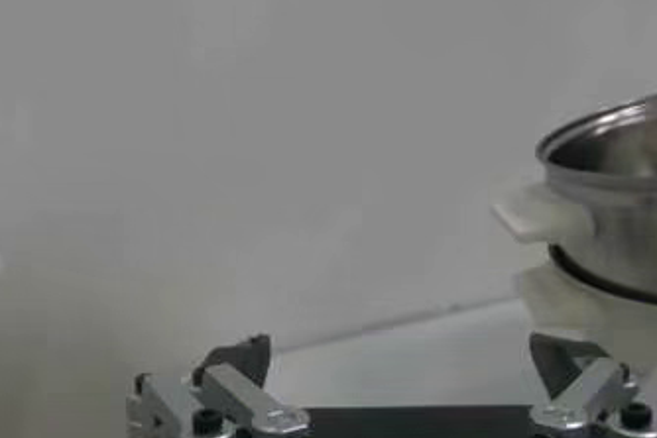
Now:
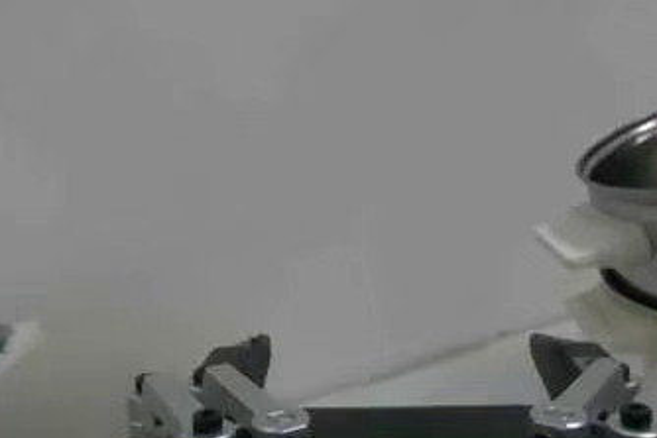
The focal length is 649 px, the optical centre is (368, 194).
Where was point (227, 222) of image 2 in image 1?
[196, 172]
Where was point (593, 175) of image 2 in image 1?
[551, 157]
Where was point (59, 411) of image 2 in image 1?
[12, 342]
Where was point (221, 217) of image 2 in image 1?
[190, 165]
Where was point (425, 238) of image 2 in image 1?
[389, 206]
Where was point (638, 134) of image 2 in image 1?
[599, 125]
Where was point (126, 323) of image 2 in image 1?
[87, 261]
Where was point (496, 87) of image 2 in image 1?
[473, 66]
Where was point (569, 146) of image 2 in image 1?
[536, 131]
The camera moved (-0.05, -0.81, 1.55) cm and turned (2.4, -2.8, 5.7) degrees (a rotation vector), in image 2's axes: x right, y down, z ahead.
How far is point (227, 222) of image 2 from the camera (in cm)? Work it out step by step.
Match in image 1: (196, 172)
Lens distortion: small
Without the rotation = (196, 172) rotated by (-2.4, 2.8, -5.7) degrees = (230, 215)
Parallax in y = 215 - 222 = -7 px, too small to triangulate
Estimated depth ≈ 69.1 cm
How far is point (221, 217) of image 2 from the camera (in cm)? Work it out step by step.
Match in image 1: (190, 165)
Lens distortion: small
Without the rotation = (190, 165) rotated by (-2.4, 2.8, -5.7) degrees = (223, 208)
Parallax in y = 208 - 217 = -9 px, too small to triangulate
Estimated depth ≈ 68.9 cm
